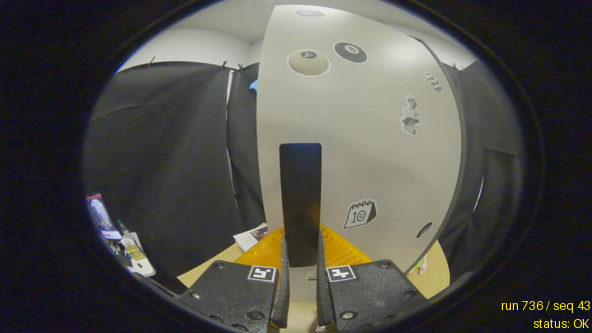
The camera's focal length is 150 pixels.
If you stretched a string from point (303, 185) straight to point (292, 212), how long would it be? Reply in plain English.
That's roughly 2.5 cm.
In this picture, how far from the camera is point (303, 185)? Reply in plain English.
Maybe 10.5 cm.
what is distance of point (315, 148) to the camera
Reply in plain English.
Maybe 10.2 cm.
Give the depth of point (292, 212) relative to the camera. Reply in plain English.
I'd estimate 10.8 cm.
